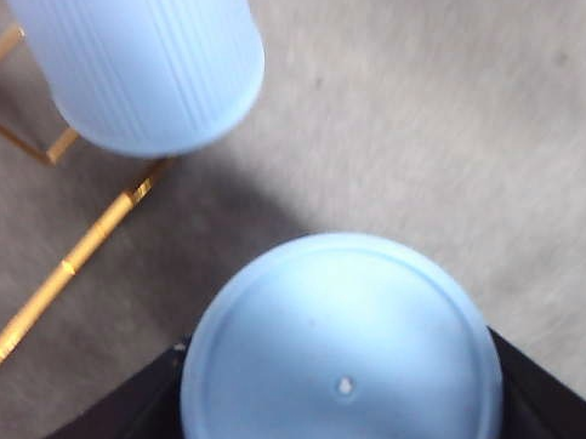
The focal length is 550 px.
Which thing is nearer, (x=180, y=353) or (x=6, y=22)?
(x=180, y=353)

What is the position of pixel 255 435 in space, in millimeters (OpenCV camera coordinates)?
(-7, 39, 100)

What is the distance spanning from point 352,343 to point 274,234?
15.1 cm

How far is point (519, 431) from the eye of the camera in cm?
9.1

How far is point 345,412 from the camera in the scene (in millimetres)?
101

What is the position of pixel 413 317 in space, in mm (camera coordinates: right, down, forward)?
(23, 19, 106)

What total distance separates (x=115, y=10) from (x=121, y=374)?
0.474ft

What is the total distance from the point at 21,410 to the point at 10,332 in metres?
0.032

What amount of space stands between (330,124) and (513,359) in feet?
0.608

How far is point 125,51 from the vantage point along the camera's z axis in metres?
0.172

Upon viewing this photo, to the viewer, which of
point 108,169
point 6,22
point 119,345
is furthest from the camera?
point 6,22

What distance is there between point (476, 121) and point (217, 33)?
0.483 ft

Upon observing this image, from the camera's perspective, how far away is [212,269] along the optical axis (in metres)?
0.247

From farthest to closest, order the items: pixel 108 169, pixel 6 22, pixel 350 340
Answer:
pixel 6 22 > pixel 108 169 > pixel 350 340

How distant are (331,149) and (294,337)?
0.172m

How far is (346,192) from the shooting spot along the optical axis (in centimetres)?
26.0

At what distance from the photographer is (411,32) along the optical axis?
288 mm

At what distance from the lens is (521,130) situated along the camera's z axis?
0.894 feet

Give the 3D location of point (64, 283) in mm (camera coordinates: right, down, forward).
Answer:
(-96, 27, 244)

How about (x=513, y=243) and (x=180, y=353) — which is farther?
(x=513, y=243)

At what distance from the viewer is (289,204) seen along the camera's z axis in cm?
25.8

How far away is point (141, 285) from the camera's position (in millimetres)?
245

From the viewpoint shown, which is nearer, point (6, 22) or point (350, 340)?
point (350, 340)
